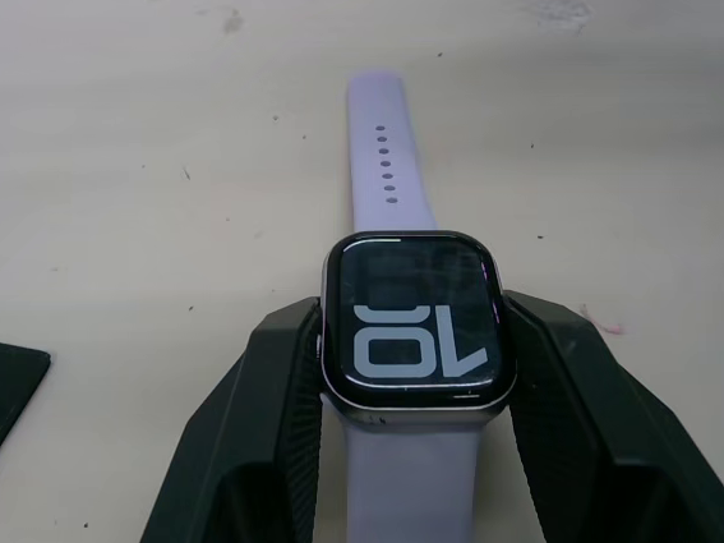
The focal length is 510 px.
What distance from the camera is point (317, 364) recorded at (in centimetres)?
8.8

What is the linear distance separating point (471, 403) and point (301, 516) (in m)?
0.031

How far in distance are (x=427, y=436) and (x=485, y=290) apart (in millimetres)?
28

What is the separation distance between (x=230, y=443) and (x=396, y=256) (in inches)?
1.98

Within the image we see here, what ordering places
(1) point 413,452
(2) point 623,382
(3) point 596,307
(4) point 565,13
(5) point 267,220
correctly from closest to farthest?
(2) point 623,382 → (1) point 413,452 → (3) point 596,307 → (5) point 267,220 → (4) point 565,13

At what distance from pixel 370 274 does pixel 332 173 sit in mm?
83

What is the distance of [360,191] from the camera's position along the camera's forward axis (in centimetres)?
13.5

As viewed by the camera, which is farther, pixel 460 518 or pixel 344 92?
pixel 344 92

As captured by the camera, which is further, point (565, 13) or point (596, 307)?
point (565, 13)

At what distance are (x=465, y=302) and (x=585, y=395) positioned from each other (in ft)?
0.102

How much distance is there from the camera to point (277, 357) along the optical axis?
7.5 cm

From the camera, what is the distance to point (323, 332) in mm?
90

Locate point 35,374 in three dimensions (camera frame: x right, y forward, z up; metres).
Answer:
(-0.091, 0.139, -0.029)

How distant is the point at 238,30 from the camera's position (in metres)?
0.237

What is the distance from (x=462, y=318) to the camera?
8.9 cm

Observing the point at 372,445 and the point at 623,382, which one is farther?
the point at 372,445

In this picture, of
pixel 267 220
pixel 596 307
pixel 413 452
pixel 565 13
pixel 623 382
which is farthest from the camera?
pixel 565 13

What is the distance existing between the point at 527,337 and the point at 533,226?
74 millimetres

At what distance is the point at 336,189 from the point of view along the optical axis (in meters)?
0.167

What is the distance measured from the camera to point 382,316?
9.0cm

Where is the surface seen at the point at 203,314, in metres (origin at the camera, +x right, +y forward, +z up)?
(-0.046, 0.145, -0.012)

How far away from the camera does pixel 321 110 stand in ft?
0.631

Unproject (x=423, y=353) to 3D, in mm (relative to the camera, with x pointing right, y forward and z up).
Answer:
(10, 85, -14)
